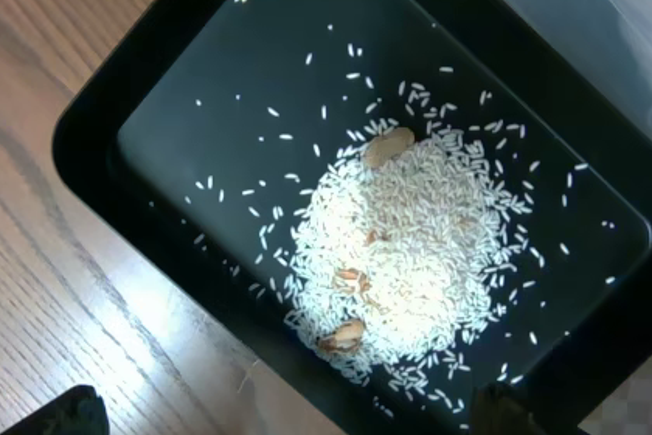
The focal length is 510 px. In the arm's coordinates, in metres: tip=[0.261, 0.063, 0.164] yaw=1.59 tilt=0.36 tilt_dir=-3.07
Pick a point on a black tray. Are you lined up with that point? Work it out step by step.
Black tray: at (143, 143)
Going straight down, the gripper lands at: (288, 263)
Error right in the image ≈ -0.077 m
Error up in the image ≈ 0.061 m
Image right, in the arm's axes = (cos(yaw), sin(yaw)) = (cos(1.59), sin(1.59)) = (-0.019, 1.000)
Image up, in the arm's axes = (-sin(yaw), cos(yaw)) = (-1.000, -0.019)
Move = error right × image right + error up × image up = -0.077 × (-0.019, 1.000) + 0.061 × (-1.000, -0.019) = (-0.060, -0.078) m
Goal = tip + move = (0.261, 0.063) + (-0.060, -0.078) = (0.201, -0.015) m
Distance to move = √((-0.060)² + (-0.078)²) = 0.098 m
Lined up (within 0.02 m)? 0.098 ≥ 0.02, so no
